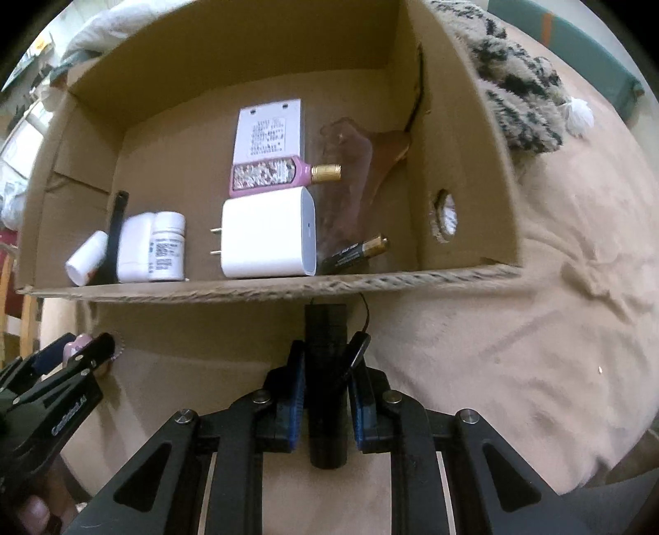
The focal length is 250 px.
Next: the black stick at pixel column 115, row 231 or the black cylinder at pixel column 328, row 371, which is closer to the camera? the black cylinder
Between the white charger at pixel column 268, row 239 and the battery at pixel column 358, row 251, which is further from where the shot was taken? the battery
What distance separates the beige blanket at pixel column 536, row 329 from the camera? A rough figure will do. 12 cm
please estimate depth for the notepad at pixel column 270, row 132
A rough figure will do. 14 cm
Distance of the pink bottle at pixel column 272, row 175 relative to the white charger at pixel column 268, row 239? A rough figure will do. 4 cm
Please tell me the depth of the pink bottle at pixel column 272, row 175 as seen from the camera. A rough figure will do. 12 cm
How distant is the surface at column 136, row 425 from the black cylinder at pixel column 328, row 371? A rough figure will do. 16 cm
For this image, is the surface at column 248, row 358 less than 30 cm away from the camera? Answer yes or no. yes
